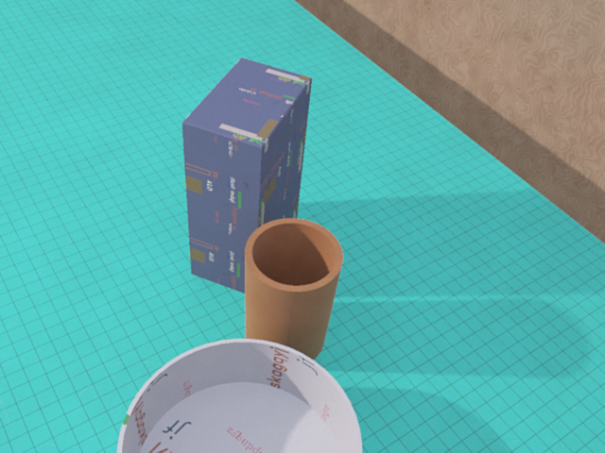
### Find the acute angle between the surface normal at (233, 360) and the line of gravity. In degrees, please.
89°

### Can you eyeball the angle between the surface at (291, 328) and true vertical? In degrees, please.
1°

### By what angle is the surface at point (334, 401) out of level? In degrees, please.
89°

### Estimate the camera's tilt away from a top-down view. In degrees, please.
45°

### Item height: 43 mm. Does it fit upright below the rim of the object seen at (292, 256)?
yes

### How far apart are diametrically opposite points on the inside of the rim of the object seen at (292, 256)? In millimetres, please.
50 mm

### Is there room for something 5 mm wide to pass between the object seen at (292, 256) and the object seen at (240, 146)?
yes

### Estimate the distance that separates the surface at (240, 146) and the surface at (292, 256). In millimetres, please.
88 mm

